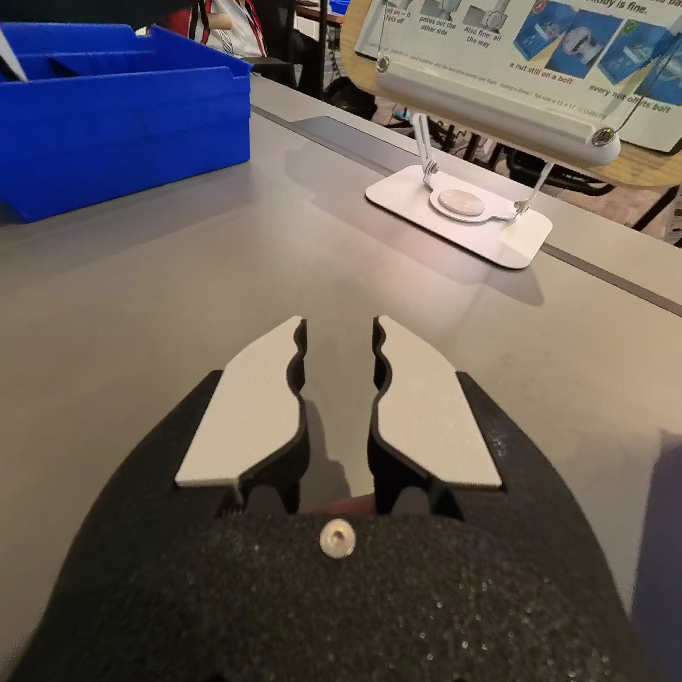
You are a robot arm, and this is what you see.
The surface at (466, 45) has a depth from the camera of 242 millimetres.
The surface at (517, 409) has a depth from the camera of 213 millimetres.
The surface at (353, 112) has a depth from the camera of 2343 millimetres.
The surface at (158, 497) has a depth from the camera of 59 millimetres.
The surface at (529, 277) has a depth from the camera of 317 millimetres.
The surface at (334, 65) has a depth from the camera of 2722 millimetres.
